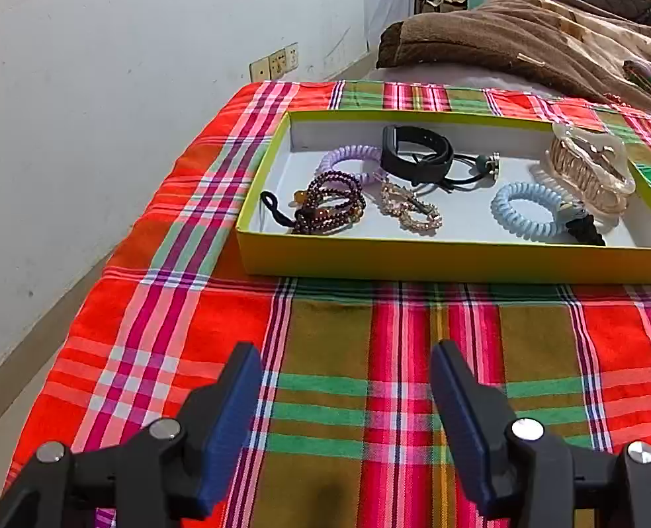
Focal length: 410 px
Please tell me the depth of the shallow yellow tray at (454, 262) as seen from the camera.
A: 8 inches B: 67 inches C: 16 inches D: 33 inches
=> A
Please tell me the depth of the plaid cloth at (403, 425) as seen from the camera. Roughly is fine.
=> 7 inches
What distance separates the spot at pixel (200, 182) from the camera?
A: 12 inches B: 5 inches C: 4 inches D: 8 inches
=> A
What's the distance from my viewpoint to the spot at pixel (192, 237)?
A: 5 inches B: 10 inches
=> B
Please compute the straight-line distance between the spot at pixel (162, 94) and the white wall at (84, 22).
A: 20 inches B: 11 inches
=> B
